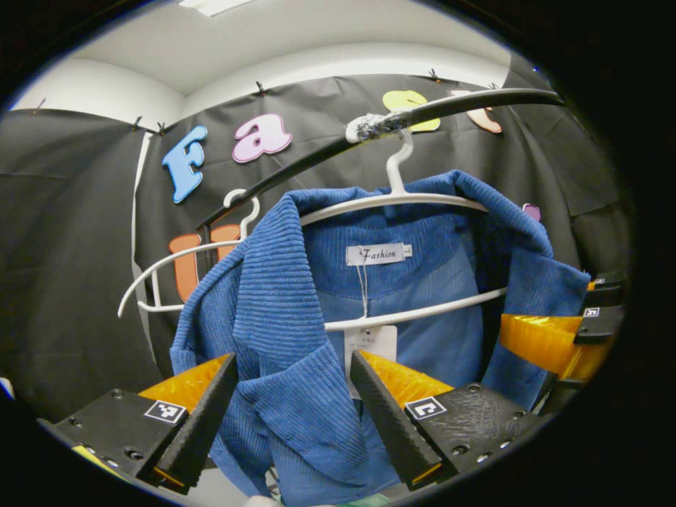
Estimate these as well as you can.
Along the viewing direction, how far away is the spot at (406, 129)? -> 152 mm
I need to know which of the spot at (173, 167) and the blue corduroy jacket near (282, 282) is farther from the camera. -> the spot at (173, 167)
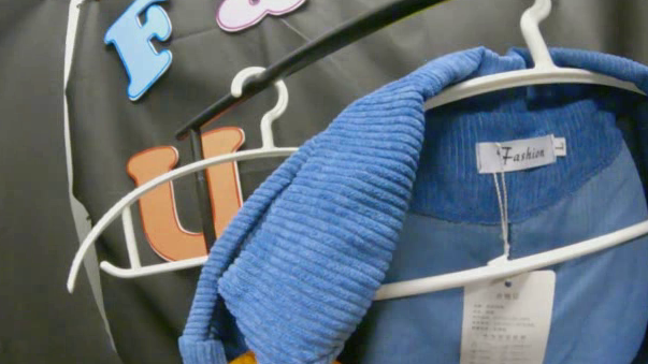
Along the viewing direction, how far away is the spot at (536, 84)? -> 138 mm
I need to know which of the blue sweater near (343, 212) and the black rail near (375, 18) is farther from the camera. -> the black rail
